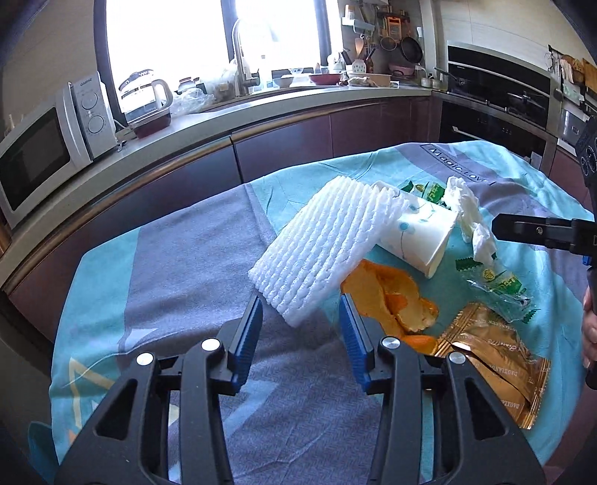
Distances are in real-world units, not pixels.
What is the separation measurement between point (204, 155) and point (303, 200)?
1.037 ft

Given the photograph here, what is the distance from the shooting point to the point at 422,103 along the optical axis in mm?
1069

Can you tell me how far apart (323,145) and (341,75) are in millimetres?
606

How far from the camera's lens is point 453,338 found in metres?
0.12

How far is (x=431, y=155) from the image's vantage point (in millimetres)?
351

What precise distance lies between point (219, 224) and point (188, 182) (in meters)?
0.28

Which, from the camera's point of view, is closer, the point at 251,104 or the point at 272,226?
the point at 272,226

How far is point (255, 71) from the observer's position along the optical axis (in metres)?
0.91

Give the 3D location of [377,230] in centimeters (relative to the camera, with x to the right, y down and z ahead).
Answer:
(4.9, -0.7, 14.1)

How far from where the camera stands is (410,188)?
0.767 feet

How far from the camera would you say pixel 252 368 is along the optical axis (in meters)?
0.13

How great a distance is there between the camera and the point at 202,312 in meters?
0.17

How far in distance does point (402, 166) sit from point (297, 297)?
28.9cm

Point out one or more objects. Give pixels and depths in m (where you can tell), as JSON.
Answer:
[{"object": "gold foil snack bag", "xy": [496, 366]}, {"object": "paper cup", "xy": [422, 239], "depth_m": 0.145}, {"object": "tabletop", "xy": [187, 261], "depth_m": 0.210}]

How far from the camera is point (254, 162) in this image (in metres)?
0.55

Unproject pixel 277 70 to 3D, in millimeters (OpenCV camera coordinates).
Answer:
(-123, -948, 1013)

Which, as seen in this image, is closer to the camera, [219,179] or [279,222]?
[279,222]

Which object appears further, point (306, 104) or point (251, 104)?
point (306, 104)
